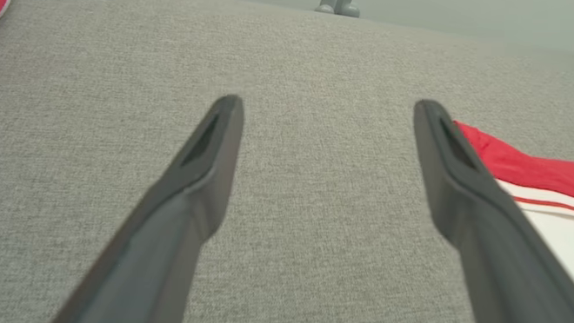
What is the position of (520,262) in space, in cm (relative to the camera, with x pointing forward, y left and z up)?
(6.6, -3.6, -1.6)

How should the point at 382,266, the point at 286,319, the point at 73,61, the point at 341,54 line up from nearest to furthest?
the point at 286,319 < the point at 382,266 < the point at 73,61 < the point at 341,54

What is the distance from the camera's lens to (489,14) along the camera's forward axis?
81.9 cm

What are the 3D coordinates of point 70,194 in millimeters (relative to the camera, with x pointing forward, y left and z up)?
(221, 108, -16)

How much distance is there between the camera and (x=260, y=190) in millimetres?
247

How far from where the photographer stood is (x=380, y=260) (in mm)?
235

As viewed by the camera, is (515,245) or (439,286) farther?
(439,286)

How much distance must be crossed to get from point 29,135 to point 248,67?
15.3 centimetres

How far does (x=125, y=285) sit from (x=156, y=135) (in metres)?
0.20

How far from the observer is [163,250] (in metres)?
0.07

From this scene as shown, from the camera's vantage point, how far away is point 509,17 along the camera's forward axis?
32.75 inches

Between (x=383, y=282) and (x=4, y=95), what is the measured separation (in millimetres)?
241

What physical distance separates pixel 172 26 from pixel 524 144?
0.30 meters

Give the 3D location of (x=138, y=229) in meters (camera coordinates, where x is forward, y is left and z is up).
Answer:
(0.072, 0.024, -0.011)

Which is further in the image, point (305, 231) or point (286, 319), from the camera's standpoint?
point (305, 231)

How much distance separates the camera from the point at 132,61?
0.30 m

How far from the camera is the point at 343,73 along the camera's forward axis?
347mm

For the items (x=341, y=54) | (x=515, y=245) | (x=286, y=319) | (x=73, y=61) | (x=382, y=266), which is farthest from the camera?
(x=341, y=54)

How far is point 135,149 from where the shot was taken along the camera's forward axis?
246 millimetres

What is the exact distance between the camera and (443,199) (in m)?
0.08

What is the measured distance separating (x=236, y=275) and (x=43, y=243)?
89mm

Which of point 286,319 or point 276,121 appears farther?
point 276,121

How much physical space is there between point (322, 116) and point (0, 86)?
0.20m
